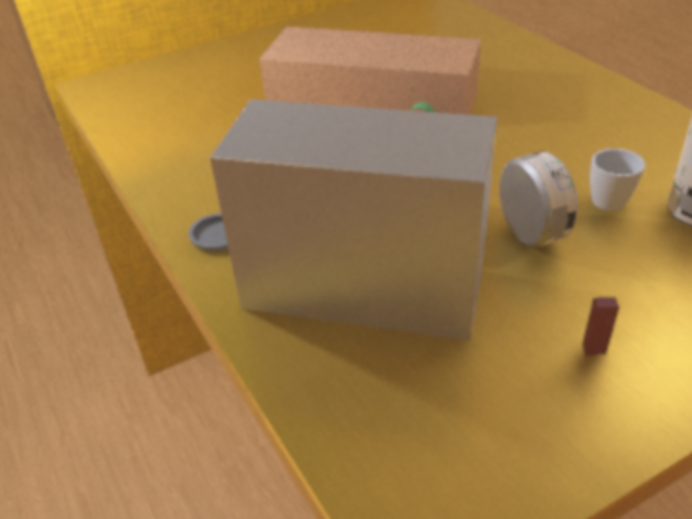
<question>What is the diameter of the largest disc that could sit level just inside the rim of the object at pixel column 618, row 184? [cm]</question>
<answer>Approximately 5cm</answer>
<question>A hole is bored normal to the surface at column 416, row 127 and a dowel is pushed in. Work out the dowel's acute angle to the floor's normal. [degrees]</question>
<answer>Approximately 0 degrees</answer>
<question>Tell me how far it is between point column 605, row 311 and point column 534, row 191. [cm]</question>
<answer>Approximately 14cm</answer>
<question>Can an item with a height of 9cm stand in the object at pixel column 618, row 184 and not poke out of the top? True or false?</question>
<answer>False</answer>
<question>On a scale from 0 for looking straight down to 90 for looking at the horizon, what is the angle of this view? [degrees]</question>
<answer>Approximately 50 degrees</answer>
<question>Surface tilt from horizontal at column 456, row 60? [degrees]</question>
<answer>Approximately 0 degrees</answer>
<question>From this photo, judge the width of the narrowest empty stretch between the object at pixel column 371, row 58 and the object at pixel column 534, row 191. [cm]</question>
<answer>Approximately 17cm</answer>
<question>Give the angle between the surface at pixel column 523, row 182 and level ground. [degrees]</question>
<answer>Approximately 89 degrees</answer>
